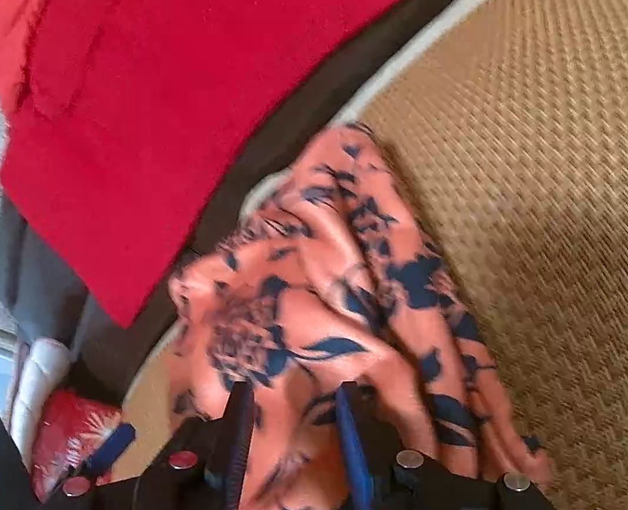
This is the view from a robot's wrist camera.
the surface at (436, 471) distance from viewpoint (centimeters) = 6.8
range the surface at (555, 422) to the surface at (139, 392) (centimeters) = 62.9
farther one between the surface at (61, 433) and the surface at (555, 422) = surface at (61, 433)
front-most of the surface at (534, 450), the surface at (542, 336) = surface at (534, 450)
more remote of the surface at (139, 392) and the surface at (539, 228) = surface at (139, 392)
